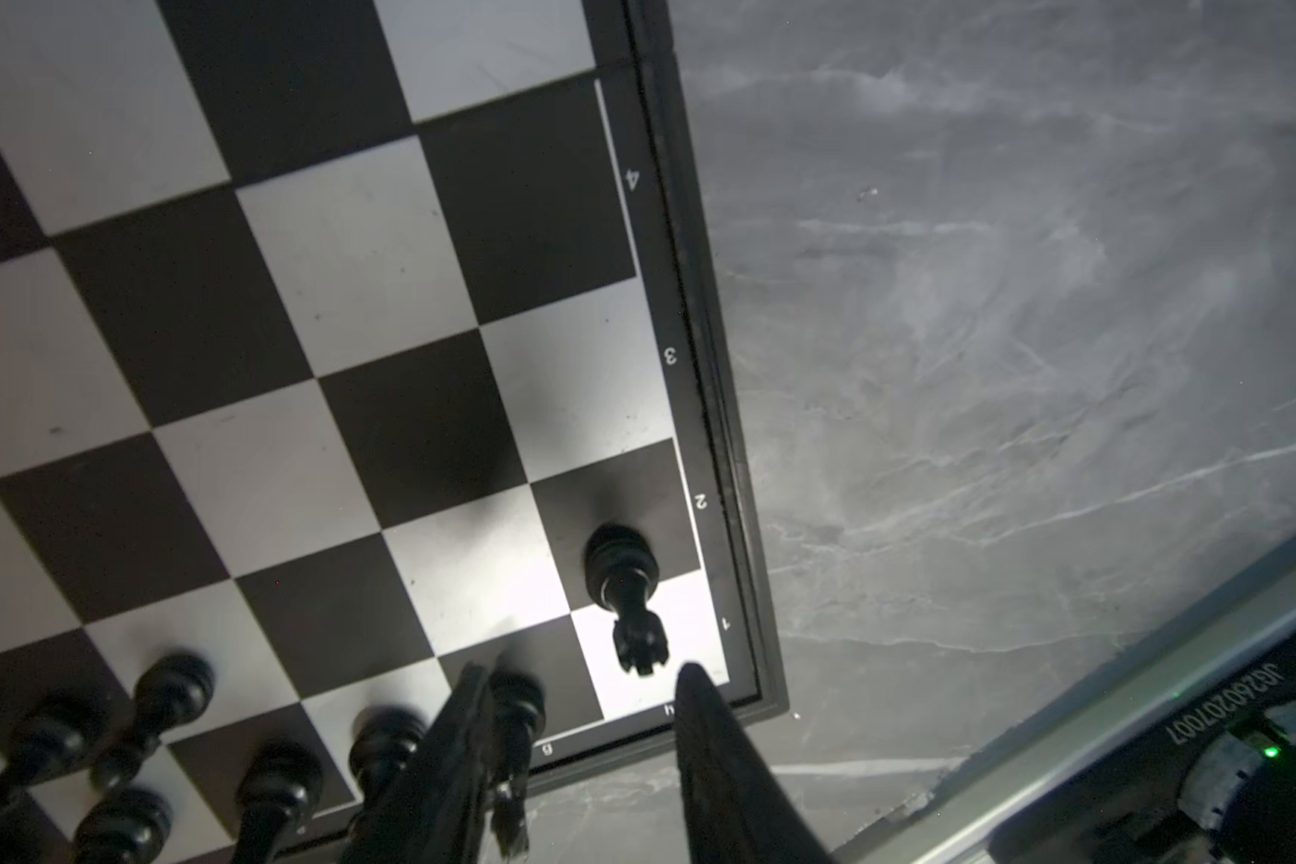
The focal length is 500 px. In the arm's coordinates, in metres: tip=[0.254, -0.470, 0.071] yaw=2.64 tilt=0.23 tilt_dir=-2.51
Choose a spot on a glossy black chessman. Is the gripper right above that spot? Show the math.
Glossy black chessman: at (172, 688)
Where the gripper would land: (567, 588)
Gap right in the image ≈ -0.091 m
Gap up in the image ≈ -0.015 m
Image right, in the arm's axes = (cos(yaw), sin(yaw)) = (cos(2.64), sin(2.64)) = (-0.877, 0.481)
Image up, in the arm's axes = (-sin(yaw), cos(yaw)) = (-0.481, -0.877)
Move = gap right × image right + gap up × image up = -0.091 × (-0.877, 0.481) + (-0.015) × (-0.481, -0.877) = (0.087, -0.031) m
Target = tip + move = (0.254, -0.470) + (0.087, -0.031) = (0.341, -0.501) m
Length of the move = √(0.087² + (-0.031)²) = 0.092 m
Lined up (within 0.02 m)? 0.092 ≥ 0.02, so no
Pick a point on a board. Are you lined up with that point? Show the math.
Board: at (307, 333)
Where the gripper would land: (567, 588)
Gap right in the image ≈ -0.052 m
Gap up in the image ≈ 0.060 m
Image right, in the arm's axes = (cos(yaw), sin(yaw)) = (cos(2.64), sin(2.64)) = (-0.877, 0.481)
Image up, in the arm's axes = (-sin(yaw), cos(yaw)) = (-0.481, -0.877)
Move = gap right × image right + gap up × image up = -0.052 × (-0.877, 0.481) + 0.060 × (-0.481, -0.877) = (0.017, -0.078) m
Target = tip + move = (0.254, -0.470) + (0.017, -0.078) = (0.271, -0.548) m
Length of the move = √(0.017² + (-0.078)²) = 0.080 m
Lined up (within 0.02 m)? 0.080 ≥ 0.02, so no
